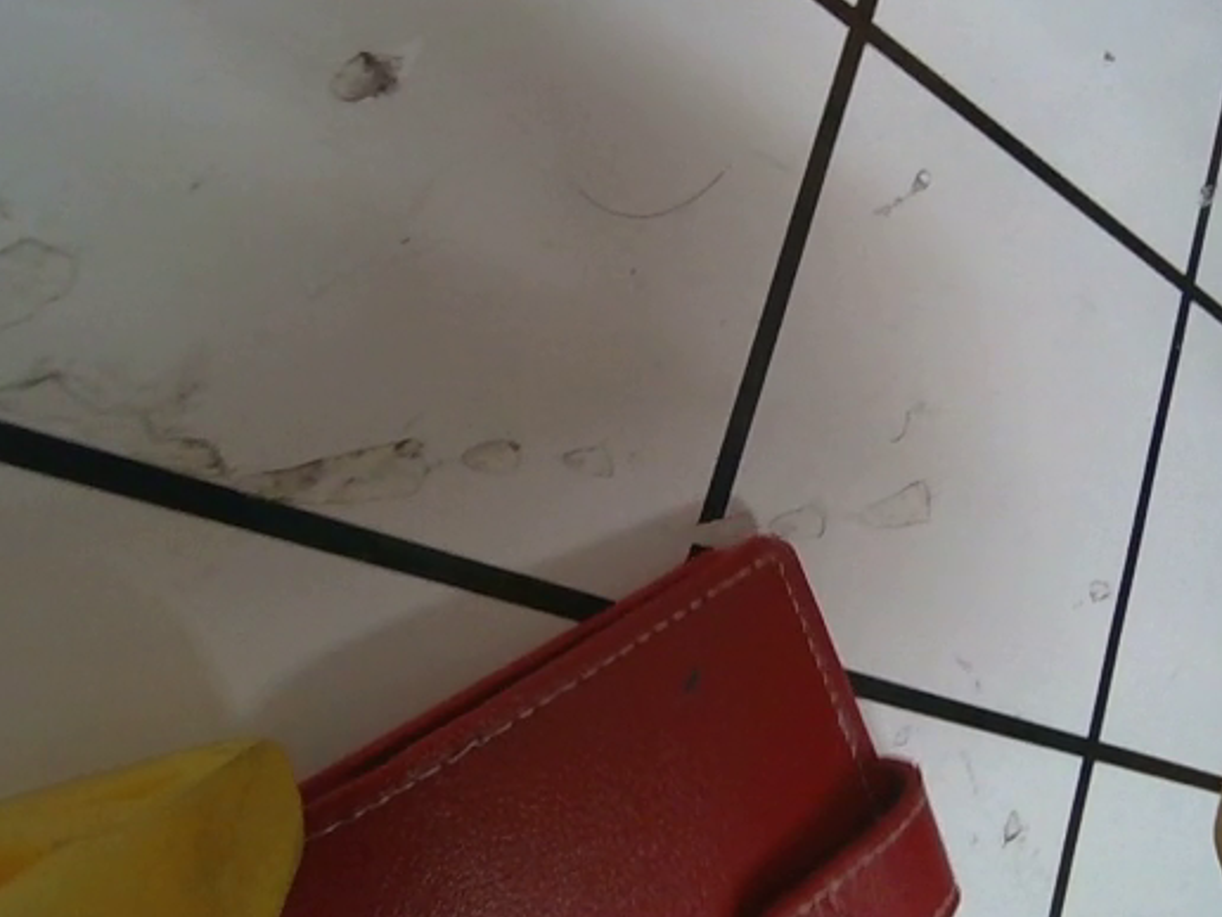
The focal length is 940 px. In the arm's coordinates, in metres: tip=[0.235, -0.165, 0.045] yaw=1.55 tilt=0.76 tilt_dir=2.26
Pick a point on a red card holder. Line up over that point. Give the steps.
Red card holder: pixel (657, 816)
Going straight down, the gripper lands at: (626, 726)
Error right in the image ~ 0.004 m
Error up in the image ~ -0.013 m
Image right, in the arm's axes = (cos(yaw), sin(yaw)) = (cos(1.55), sin(1.55)) = (0.021, 1.000)
Image up, in the arm's axes = (-sin(yaw), cos(yaw)) = (-1.000, 0.021)
Move = error right * image right + error up * image up = 0.004 * (0.021, 1.000) + (-0.013) * (-1.000, 0.021) = (0.013, 0.004) m
New position = tip + move = (0.235, -0.165) + (0.013, 0.004) = (0.248, -0.161) m
Distance to move = sqrt(0.013**2 + 0.004**2) = 0.014 m
Lined up to begin with (within 0.02 m)? 0.014 < 0.02, so yes
